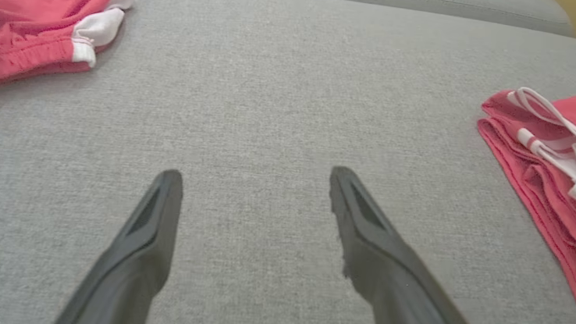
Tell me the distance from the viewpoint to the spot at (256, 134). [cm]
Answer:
about 23.5 cm
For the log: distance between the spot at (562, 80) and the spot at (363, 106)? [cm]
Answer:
about 21.8 cm
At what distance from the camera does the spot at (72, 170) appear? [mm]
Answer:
about 192 mm
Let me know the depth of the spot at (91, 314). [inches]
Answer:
about 2.4 in
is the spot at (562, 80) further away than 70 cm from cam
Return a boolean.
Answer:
false
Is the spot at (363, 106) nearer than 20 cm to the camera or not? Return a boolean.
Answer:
false
